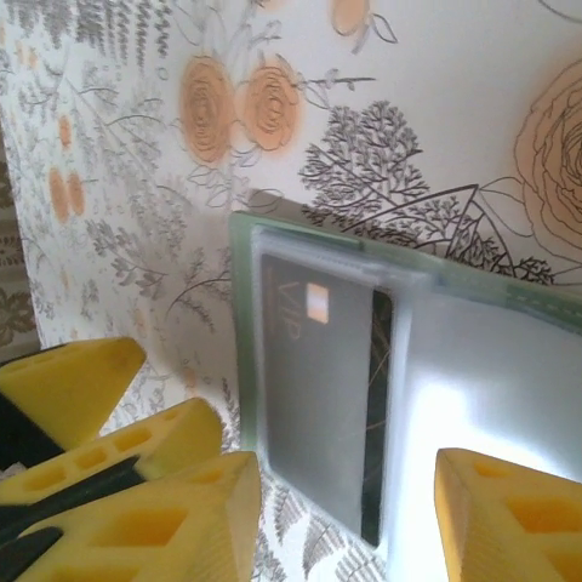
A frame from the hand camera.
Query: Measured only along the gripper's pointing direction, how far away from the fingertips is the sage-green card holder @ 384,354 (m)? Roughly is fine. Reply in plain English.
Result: Moving straight along its axis, the tool tip reaches the level of the sage-green card holder @ 384,354 after 0.03 meters.
